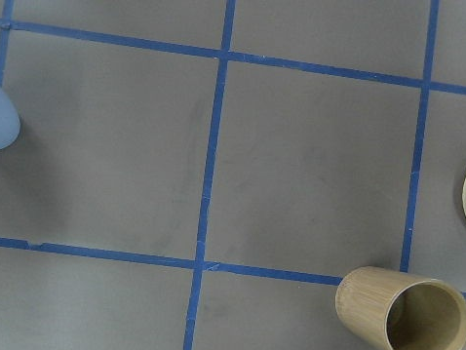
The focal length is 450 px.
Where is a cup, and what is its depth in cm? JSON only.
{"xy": [412, 316], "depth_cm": 49.0}
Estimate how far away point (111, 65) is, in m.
0.504
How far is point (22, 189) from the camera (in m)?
0.501
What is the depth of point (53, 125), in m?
0.501
